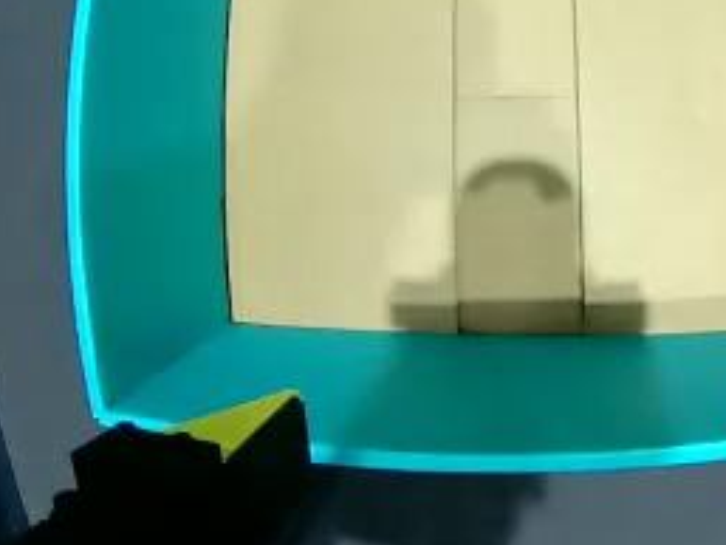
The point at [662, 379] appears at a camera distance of 0.243 m.
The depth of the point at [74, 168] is 0.239 m.
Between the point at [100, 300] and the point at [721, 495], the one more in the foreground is the point at [100, 300].
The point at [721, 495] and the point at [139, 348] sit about 0.346 m from each other.
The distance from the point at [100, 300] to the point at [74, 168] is 0.057 m.
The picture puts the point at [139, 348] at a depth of 0.281 m.
